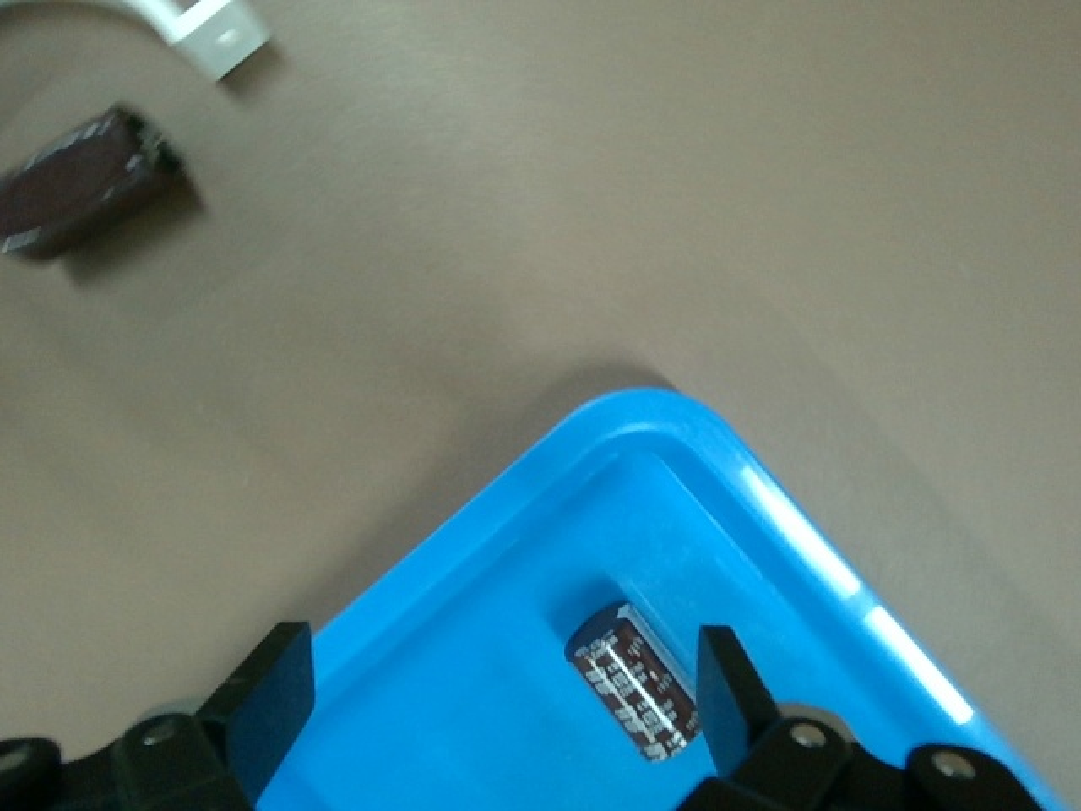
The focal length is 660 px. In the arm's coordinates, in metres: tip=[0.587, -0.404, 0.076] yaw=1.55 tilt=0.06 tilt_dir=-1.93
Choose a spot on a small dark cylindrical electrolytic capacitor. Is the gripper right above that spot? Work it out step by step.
Small dark cylindrical electrolytic capacitor: at (632, 681)
Going straight down, the gripper lands at: (529, 565)
Gap right in the image ≈ 0.037 m
Gap up in the image ≈ -0.034 m
Image right, in the arm's axes = (cos(yaw), sin(yaw)) = (cos(1.55), sin(1.55)) = (0.021, 1.000)
Image up, in the arm's axes = (-sin(yaw), cos(yaw)) = (-1.000, 0.021)
Move = gap right × image right + gap up × image up = 0.037 × (0.021, 1.000) + (-0.034) × (-1.000, 0.021) = (0.035, 0.036) m
Target = tip + move = (0.587, -0.404) + (0.035, 0.036) = (0.622, -0.368) m
Length of the move = √(0.035² + 0.036²) = 0.050 m
Lined up (within 0.02 m)? 0.050 ≥ 0.02, so no
